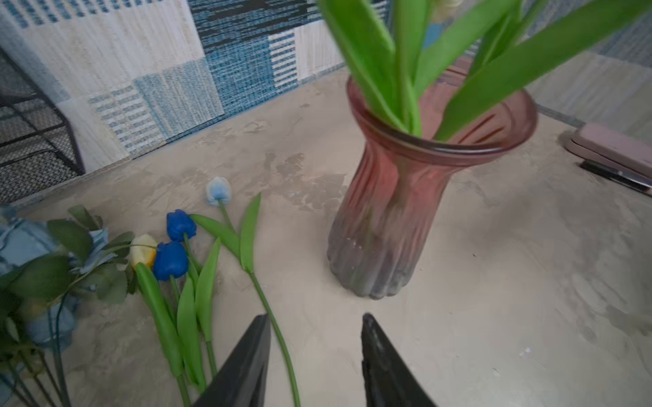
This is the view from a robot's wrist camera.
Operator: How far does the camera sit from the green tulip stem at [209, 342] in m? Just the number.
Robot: 0.243
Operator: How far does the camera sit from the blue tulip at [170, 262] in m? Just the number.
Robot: 0.266
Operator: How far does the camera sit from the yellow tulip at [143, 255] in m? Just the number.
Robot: 0.269
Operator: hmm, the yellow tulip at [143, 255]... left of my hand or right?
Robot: left
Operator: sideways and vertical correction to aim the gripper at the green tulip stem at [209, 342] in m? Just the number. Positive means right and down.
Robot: [-0.108, 0.151]
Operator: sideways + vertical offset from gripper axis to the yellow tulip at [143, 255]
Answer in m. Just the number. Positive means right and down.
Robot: [-0.196, 0.091]
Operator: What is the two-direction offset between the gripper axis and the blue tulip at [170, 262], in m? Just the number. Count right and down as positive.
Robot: [-0.162, 0.095]
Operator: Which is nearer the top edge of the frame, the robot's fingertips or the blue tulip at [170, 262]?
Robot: the blue tulip at [170, 262]
